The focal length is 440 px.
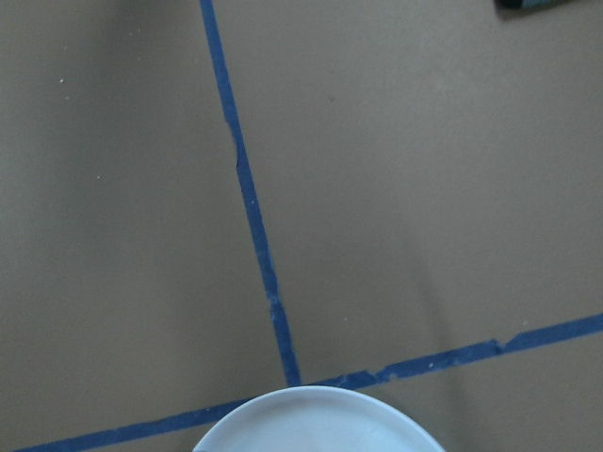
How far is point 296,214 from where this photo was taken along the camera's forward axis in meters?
0.300

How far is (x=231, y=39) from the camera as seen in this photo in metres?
0.333

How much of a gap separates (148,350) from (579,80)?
340 mm

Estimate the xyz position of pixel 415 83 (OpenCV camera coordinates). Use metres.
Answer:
(0.078, -0.098, 0.301)

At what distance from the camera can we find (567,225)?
26.8 cm

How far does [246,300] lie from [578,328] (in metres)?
0.205

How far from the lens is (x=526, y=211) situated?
0.899 ft

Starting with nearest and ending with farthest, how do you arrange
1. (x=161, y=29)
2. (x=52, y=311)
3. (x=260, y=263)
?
(x=260, y=263), (x=52, y=311), (x=161, y=29)

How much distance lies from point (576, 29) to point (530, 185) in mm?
112

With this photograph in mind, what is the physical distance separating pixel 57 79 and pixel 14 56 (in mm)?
52

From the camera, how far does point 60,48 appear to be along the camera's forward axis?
14.21 inches

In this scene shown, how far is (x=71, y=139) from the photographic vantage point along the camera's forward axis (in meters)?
0.343

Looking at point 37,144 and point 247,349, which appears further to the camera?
point 37,144

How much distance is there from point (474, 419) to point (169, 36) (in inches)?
13.64

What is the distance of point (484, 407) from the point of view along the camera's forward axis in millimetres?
257

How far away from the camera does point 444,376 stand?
0.866 feet

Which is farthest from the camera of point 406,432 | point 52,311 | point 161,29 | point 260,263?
point 161,29

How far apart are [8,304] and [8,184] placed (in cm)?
9.5

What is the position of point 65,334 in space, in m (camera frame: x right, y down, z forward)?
(-0.171, 0.080, 0.314)

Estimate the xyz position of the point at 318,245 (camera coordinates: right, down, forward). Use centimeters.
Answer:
(1.1, 1.4, 29.3)

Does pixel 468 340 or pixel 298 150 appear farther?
pixel 298 150

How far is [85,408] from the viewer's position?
0.301m
